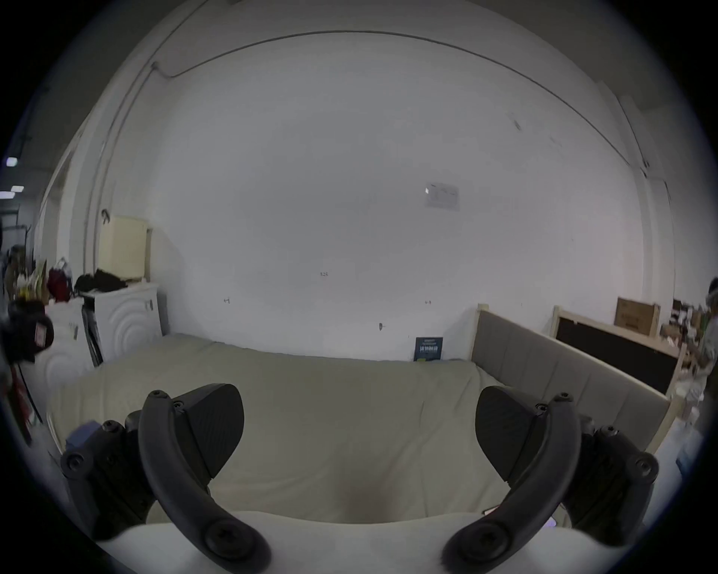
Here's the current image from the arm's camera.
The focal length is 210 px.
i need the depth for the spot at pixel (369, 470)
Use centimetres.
42.8 cm
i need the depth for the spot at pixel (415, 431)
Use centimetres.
57.8 cm
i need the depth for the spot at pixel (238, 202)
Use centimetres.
113.1 cm
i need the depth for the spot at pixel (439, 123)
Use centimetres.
106.9 cm
